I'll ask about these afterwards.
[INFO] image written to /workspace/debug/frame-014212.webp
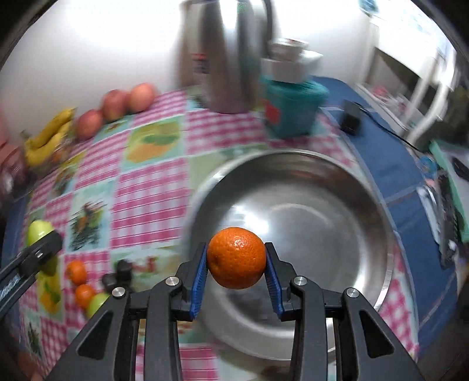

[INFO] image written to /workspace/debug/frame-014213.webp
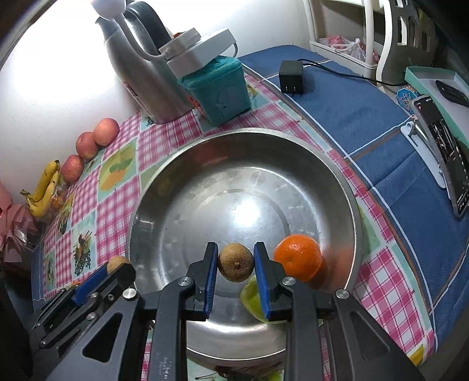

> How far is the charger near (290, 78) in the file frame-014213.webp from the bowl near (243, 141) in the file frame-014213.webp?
0.141 m
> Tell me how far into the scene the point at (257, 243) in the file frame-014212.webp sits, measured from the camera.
0.102 m
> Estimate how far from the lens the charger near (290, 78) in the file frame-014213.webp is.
0.211 m
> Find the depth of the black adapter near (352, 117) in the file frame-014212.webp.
0.229 m
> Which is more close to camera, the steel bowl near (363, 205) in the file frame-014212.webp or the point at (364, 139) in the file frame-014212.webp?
The steel bowl near (363, 205) in the file frame-014212.webp
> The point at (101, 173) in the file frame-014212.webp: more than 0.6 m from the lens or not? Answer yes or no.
No
